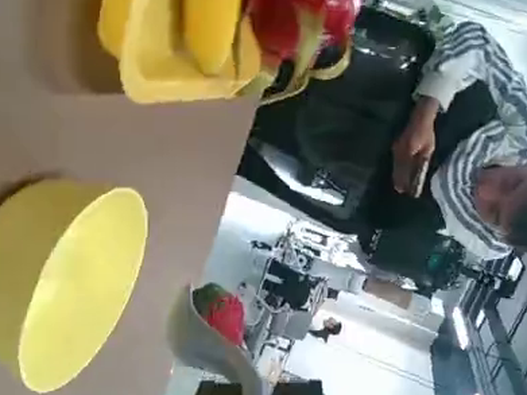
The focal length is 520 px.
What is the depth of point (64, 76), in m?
0.270
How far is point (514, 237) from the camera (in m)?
1.084
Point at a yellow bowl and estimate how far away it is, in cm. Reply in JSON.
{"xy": [69, 301], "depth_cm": 32.2}
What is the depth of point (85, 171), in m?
0.326
